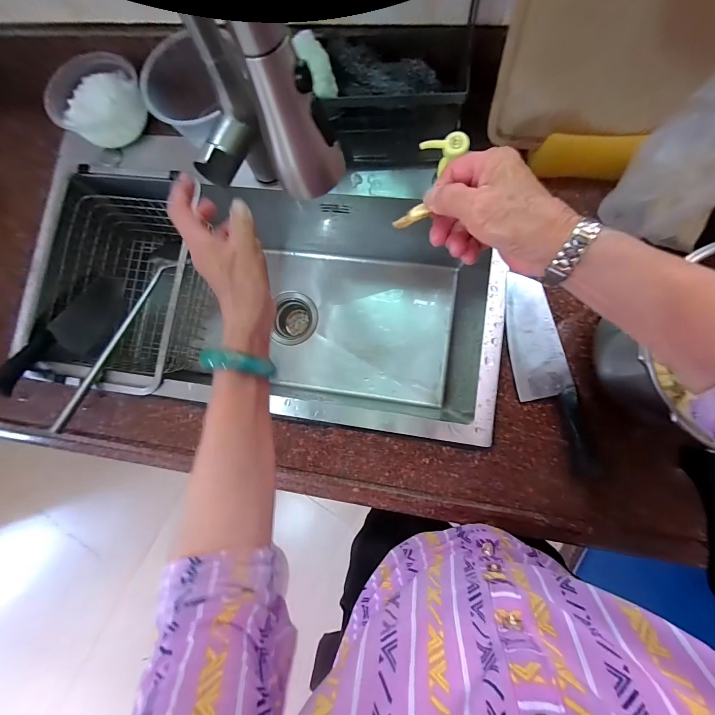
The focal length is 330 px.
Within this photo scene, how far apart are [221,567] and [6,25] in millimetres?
797

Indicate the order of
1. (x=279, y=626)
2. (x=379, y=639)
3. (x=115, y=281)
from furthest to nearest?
(x=115, y=281), (x=279, y=626), (x=379, y=639)

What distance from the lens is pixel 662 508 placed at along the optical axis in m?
0.396

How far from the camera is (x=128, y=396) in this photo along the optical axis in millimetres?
489

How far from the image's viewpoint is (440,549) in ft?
1.217

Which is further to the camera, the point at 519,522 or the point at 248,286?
the point at 519,522

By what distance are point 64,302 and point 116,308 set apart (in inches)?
3.73

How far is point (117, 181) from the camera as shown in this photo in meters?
0.550

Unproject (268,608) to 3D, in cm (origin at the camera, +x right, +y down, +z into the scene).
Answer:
(-6.3, 17.7, 23.5)

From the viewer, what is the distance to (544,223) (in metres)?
0.215

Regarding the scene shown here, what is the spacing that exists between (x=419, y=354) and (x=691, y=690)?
19.97 inches

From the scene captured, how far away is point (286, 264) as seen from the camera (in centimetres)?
68.1

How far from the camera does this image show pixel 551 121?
0.403m

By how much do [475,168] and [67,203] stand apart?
2.038 ft

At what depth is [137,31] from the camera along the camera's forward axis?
0.470 metres

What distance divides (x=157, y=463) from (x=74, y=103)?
1.753 ft

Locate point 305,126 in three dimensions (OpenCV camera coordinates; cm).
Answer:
(-3.2, -14.2, 20.5)

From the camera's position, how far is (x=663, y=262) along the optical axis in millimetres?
198

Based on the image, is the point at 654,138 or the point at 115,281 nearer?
the point at 654,138

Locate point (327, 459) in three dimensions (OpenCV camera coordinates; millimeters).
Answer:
(-41, 138, 448)

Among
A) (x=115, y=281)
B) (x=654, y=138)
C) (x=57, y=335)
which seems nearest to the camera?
(x=654, y=138)

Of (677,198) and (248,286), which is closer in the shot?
(248,286)

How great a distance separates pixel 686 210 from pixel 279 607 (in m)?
0.571
